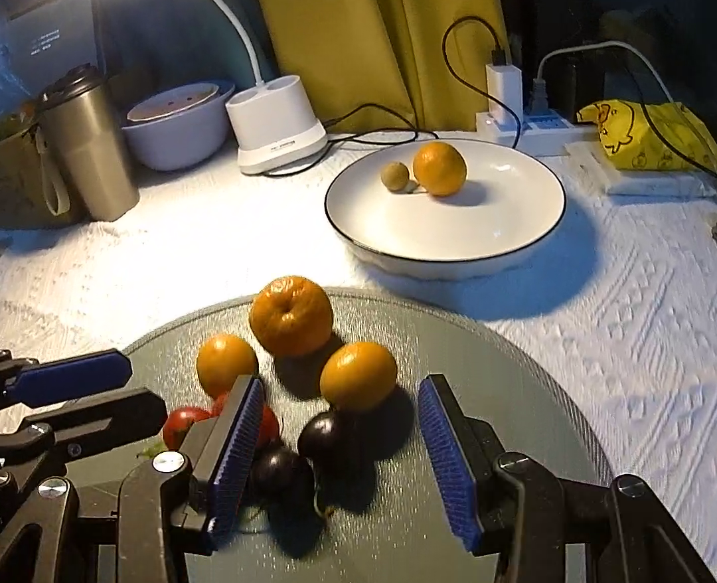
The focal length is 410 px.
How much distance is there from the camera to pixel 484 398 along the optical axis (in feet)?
0.615

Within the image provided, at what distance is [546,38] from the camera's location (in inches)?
14.44

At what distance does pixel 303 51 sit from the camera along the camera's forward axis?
0.404m

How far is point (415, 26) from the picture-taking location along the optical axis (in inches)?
14.01

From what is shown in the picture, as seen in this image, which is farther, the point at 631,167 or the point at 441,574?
the point at 631,167

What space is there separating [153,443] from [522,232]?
26.7 centimetres

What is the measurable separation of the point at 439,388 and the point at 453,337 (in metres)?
0.111

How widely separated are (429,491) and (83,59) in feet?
2.016

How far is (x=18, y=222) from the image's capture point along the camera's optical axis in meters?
0.404

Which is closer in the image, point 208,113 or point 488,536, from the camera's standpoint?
point 488,536

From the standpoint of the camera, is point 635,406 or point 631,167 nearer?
point 635,406

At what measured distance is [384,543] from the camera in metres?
0.144

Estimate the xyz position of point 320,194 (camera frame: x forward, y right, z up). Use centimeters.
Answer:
(36.4, -3.4, 8.8)

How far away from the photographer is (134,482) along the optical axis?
68 millimetres

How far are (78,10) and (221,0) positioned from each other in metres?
0.280

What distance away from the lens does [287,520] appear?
0.155 meters

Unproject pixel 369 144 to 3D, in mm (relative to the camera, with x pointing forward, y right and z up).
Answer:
(433, 13, 162)

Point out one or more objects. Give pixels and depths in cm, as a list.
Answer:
- small brown fruit [395,175]: 32.5 cm
- round grey mat [511,374]: 19.5 cm
